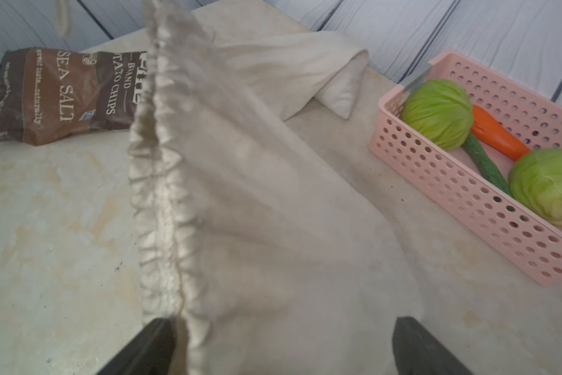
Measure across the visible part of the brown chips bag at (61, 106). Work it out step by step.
Physical size ≈ 13.7 cm
Opposite edges: (61, 138), (63, 50)
Size in pixels = √((63 − 61)² + (138 − 50)²) = 88 px
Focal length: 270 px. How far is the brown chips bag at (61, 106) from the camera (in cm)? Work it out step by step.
Depth = focal length × physical size / size in pixels = 270 × 13.7 / 88 = 42.0 cm
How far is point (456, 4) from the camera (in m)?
0.409
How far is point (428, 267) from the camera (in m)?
0.317
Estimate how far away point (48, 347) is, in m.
0.260
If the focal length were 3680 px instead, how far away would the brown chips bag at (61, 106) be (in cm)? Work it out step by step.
Depth = focal length × physical size / size in pixels = 3680 × 13.7 / 88 = 572.9 cm
